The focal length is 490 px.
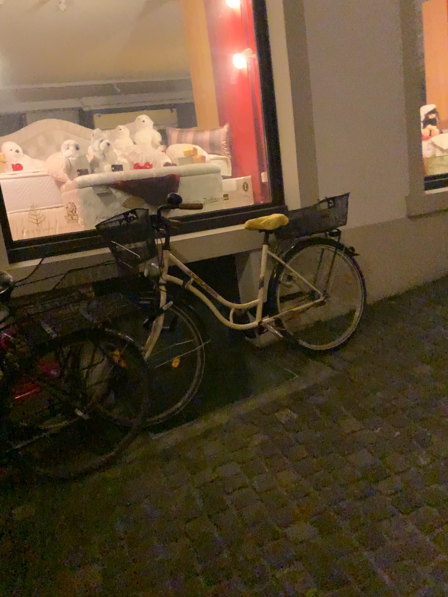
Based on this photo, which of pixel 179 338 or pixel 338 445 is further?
pixel 179 338

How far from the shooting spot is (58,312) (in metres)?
1.97

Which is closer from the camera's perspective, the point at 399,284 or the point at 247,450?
the point at 247,450

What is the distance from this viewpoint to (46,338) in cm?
193

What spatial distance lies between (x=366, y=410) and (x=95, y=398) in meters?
1.28

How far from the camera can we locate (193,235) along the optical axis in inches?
117

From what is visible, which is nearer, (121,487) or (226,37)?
(121,487)

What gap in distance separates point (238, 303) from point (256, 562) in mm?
1759

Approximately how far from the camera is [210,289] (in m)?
3.06

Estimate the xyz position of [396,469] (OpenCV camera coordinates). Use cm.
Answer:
(69, 70, 196)

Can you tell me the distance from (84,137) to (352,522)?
7.88 ft

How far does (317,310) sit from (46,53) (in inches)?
83.7

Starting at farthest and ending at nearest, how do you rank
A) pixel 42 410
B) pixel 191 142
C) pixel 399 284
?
pixel 399 284, pixel 191 142, pixel 42 410

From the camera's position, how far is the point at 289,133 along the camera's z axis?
322 cm

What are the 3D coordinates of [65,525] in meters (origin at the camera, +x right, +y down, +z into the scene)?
(-0.62, 0.91, 1.93)

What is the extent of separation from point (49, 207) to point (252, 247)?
3.95 feet

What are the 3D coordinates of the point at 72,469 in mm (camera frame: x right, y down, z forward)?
(-679, 797, 2227)

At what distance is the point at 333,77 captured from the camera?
329 cm

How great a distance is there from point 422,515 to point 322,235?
1.73 metres

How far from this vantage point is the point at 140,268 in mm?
2436

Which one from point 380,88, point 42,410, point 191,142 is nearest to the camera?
point 42,410

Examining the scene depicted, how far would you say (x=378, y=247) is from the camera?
3.66 meters

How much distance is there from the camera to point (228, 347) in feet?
10.9
